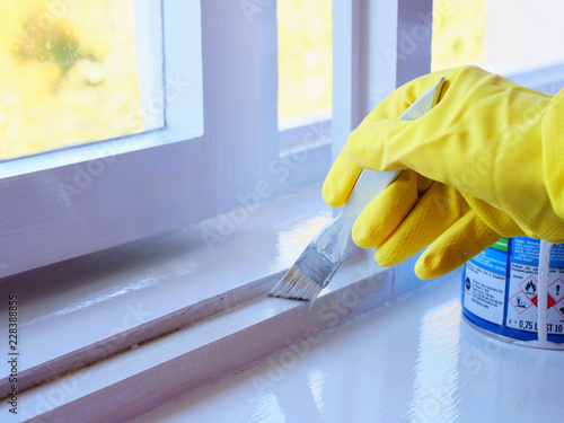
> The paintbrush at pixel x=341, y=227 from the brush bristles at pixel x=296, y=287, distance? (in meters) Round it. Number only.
0.07
